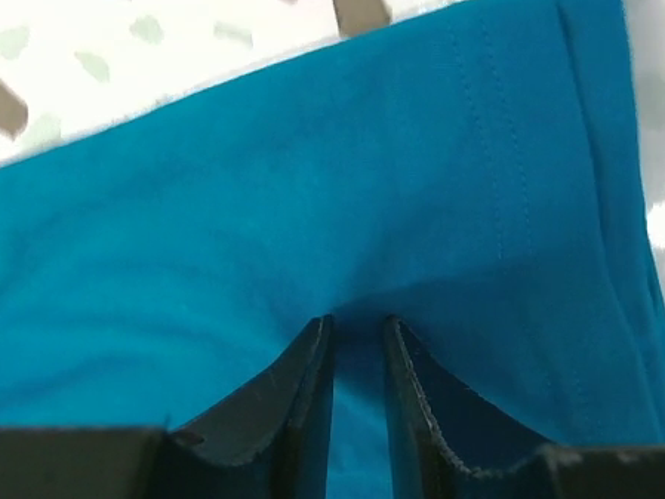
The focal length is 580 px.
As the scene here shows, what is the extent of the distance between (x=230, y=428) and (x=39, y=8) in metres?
0.134

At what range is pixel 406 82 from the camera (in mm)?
129

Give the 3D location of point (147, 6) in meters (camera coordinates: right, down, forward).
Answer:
(-0.046, -0.060, 0.147)

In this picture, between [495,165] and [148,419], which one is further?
[148,419]

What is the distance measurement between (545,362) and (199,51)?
11.3 cm

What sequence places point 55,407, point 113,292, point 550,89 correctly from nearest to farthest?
point 550,89 < point 113,292 < point 55,407

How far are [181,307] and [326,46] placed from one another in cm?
8.3

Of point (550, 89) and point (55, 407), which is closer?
point (550, 89)

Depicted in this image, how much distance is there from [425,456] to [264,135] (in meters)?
0.098

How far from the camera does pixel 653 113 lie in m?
0.115

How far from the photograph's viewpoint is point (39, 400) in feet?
0.663

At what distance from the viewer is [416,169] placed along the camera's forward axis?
13.3 centimetres

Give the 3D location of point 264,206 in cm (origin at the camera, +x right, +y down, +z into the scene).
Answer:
(-1.7, -1.1, 14.9)

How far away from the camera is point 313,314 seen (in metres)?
0.153

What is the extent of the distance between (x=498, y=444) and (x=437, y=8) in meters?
0.092

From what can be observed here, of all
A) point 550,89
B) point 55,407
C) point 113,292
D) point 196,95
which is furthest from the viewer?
point 55,407

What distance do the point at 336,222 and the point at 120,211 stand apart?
6.5 centimetres

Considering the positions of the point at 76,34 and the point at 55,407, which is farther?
the point at 55,407

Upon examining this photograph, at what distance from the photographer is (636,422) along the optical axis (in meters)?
0.131

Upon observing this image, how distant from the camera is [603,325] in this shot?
0.420ft

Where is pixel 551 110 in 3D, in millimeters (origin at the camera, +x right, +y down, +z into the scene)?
(46, -29, 119)

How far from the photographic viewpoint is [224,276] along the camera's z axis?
0.160 meters

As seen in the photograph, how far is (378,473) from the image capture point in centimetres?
16.0
